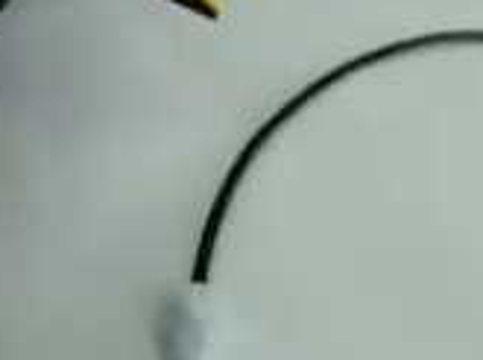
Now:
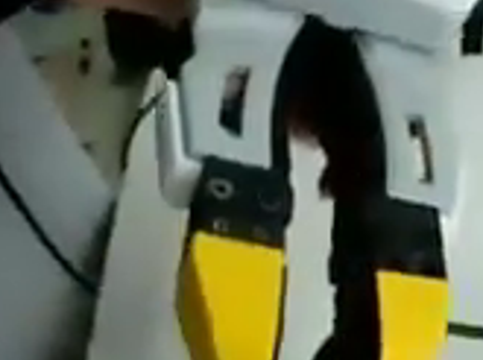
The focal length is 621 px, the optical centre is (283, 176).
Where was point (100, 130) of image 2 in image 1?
out of view
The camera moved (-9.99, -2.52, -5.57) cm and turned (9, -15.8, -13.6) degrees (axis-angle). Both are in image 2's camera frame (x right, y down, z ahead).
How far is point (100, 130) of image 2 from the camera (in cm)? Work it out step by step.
In image 1: out of view, so can't triangulate
Depth by eye ≈ 214.7 cm
